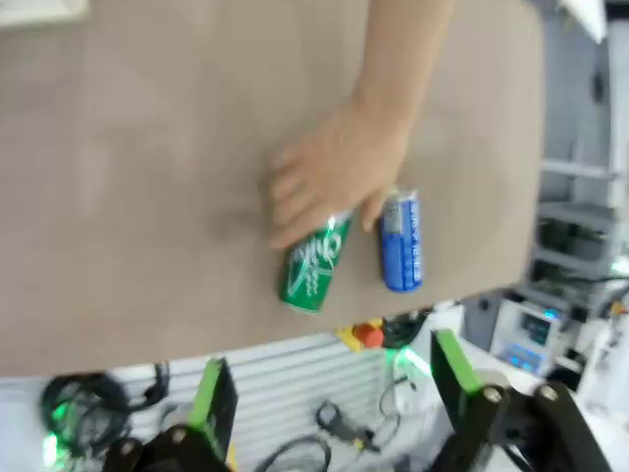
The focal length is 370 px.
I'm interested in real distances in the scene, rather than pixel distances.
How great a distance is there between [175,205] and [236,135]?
0.314 ft

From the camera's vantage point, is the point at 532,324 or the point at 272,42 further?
the point at 532,324

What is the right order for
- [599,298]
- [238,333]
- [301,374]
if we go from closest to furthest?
[238,333] → [301,374] → [599,298]

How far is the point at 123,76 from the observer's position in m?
0.30

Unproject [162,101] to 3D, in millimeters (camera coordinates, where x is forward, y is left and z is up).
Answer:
(326, 149, 132)

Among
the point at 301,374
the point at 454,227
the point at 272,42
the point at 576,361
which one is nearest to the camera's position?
the point at 272,42

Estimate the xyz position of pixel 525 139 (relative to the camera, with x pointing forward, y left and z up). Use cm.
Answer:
(63.6, -41.8, 19.3)

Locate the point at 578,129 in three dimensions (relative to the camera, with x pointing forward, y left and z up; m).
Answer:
(2.572, -2.311, 0.937)

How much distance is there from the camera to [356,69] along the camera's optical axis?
1.386 ft

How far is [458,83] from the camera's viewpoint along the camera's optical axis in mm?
512

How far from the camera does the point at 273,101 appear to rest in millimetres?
383

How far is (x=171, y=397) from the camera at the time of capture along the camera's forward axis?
0.53 meters

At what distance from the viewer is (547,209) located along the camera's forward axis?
210.1cm

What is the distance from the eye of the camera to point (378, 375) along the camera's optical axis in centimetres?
74.3

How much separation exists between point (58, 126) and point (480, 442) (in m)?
0.38

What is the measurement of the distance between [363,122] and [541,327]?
259.5cm

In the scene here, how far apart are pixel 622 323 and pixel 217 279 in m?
2.65

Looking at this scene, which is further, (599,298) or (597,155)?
(597,155)

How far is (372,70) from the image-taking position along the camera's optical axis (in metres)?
0.27

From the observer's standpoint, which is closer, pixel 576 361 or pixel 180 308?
pixel 180 308

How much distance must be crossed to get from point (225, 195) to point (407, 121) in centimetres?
19.9

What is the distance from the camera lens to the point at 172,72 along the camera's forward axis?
0.32 metres

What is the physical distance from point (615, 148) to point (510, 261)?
3.80m
